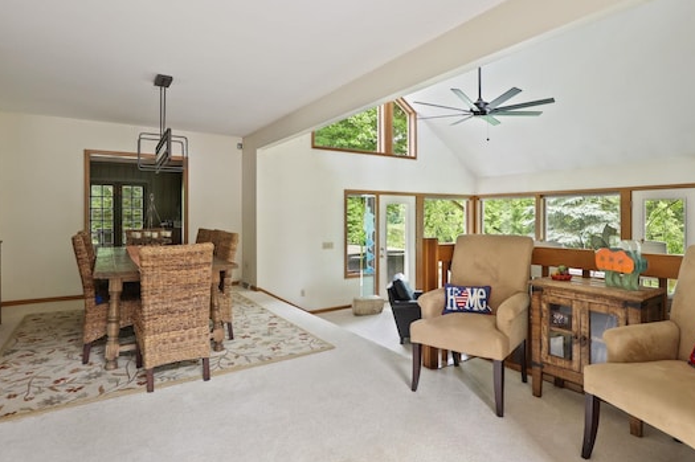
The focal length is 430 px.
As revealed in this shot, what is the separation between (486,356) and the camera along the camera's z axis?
2.44 metres

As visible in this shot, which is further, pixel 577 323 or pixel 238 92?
pixel 238 92

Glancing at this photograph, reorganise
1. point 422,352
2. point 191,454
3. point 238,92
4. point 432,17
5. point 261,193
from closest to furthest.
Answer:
point 191,454
point 432,17
point 422,352
point 238,92
point 261,193

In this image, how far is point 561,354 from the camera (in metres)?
2.50

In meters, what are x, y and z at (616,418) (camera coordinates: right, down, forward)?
(1.51, 1.05, 2.33)

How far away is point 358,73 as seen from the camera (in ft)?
12.4

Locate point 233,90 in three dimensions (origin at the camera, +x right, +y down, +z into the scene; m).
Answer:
(-1.14, -1.42, 4.33)

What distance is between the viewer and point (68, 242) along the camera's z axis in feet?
18.8

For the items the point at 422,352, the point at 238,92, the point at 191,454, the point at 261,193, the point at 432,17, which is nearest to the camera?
the point at 191,454

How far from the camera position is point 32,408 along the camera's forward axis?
104 inches

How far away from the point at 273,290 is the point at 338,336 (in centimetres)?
277

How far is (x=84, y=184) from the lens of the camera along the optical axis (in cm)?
578

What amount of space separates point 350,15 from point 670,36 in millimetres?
3541

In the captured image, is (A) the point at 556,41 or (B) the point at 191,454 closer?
(B) the point at 191,454

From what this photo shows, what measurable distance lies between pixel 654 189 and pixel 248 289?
601 cm

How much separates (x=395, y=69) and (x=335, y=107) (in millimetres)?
1038

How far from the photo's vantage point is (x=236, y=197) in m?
6.76

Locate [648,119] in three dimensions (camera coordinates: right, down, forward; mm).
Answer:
(3857, -1426, 5198)

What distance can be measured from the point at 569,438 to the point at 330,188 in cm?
546

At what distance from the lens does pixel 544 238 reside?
7.32 meters

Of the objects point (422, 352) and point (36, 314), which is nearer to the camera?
point (422, 352)

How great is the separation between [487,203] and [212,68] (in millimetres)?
6318

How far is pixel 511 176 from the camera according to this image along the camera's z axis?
7.86 meters
